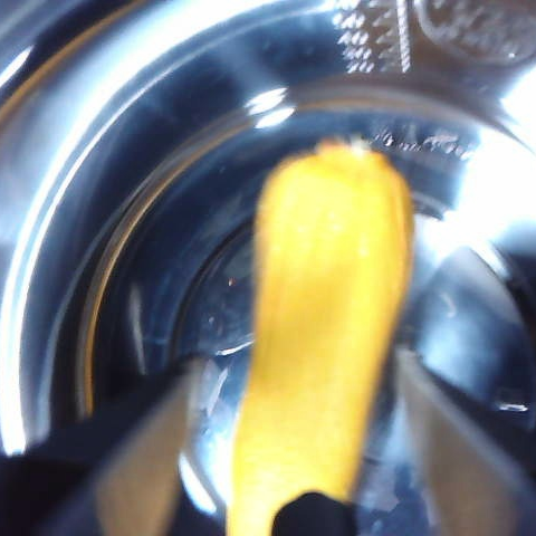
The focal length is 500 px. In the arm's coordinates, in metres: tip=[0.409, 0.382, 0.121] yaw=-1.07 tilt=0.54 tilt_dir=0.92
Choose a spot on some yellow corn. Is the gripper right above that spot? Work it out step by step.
Yellow corn: pixel (326, 324)
Going straight down, the gripper lands at: (311, 386)
Offset right in the picture ≈ 0.004 m
Offset up in the picture ≈ 0.016 m
Picture right, in the arm's axes = (cos(yaw), sin(yaw)) = (cos(-1.07), sin(-1.07)) = (0.480, -0.877)
Picture up, in the arm's axes = (-sin(yaw), cos(yaw)) = (0.877, 0.480)
Move = offset right × picture right + offset up × picture up = 0.004 × (0.480, -0.877) + 0.016 × (0.877, 0.480) = (0.016, 0.004) m
New position = tip + move = (0.409, 0.382) + (0.016, 0.004) = (0.425, 0.386) m
Distance to move = √(0.016² + 0.004²) = 0.016 m
Lined up (within 0.02 m)? 0.016 < 0.02, so yes
